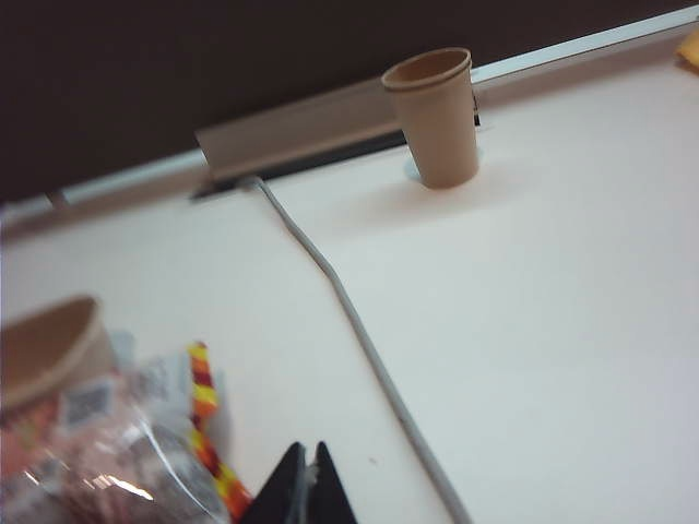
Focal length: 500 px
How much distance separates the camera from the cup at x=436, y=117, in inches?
about 15.8 in

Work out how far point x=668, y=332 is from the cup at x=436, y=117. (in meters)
about 0.233 m

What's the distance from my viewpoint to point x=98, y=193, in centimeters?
about 81.5 cm

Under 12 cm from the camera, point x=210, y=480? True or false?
false

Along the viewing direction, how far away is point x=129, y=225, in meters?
about 0.645 m

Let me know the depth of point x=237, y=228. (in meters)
about 0.527 m

